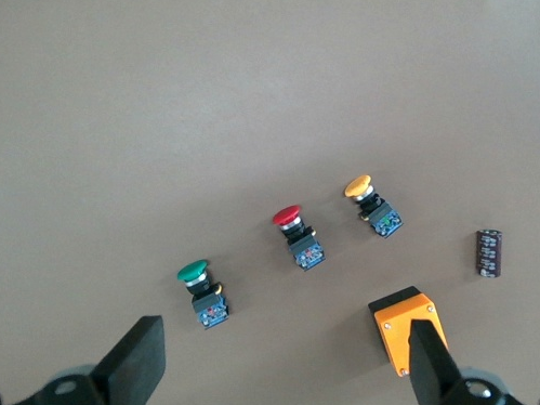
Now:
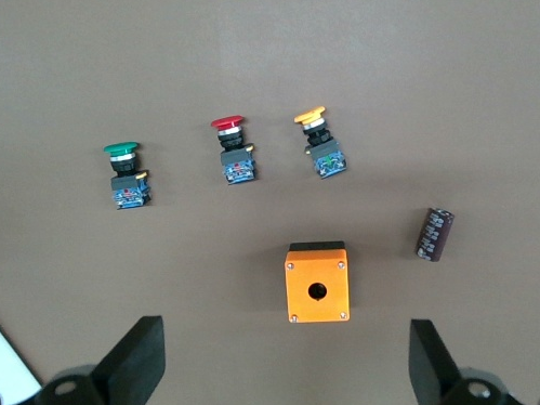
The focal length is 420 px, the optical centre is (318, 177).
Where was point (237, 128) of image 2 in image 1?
[298, 218]
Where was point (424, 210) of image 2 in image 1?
[473, 235]
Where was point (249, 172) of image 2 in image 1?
[320, 254]
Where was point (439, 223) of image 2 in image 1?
[493, 243]
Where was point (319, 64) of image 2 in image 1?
[350, 138]
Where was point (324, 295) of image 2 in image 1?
hidden
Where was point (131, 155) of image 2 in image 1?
[204, 274]
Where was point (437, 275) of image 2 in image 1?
[503, 288]
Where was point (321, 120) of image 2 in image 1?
[371, 188]
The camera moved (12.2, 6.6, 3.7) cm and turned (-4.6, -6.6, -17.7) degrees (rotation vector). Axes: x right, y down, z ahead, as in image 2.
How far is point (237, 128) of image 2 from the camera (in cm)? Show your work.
Same point in image 1: (298, 218)
Lens distortion: small
Corrected for the turn = (298, 218) rotated by (4.6, 6.6, 17.7) degrees = (339, 184)
Disparity in x = 339 - 237 = 102 px
Pixels from centre = 339 - 318 = 21 px
Depth = (focal length * move right - pixels from centre * move ahead) / disparity = (420 * 12.2 - 21 * 3.7) / 102 = (5124 - 77.7) / 102 = 5046.3 / 102 = 49.5 cm
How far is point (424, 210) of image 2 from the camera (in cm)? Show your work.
Same point in image 1: (473, 235)
Lens distortion: small
Corrected for the turn = (473, 235) rotated by (4.6, 6.6, 17.7) degrees = (506, 257)
Disparity in x = 506 - 424 = 82 px
Pixels from centre = 506 - 318 = 188 px
Depth = (focal length * move right - pixels from centre * move ahead) / disparity = (420 * 12.2 - 188 * 3.7) / 82 = (5124 - 695.6) / 82 = 4428.4 / 82 = 54.0 cm
